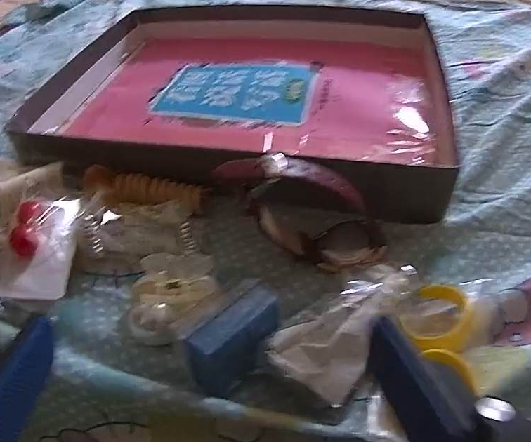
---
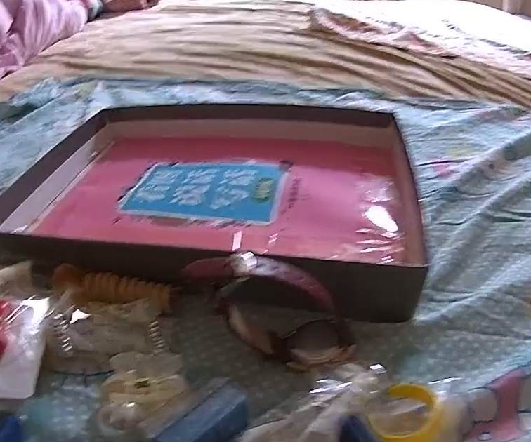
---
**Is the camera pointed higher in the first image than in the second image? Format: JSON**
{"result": "no"}

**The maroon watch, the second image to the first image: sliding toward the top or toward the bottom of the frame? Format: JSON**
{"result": "toward the top"}

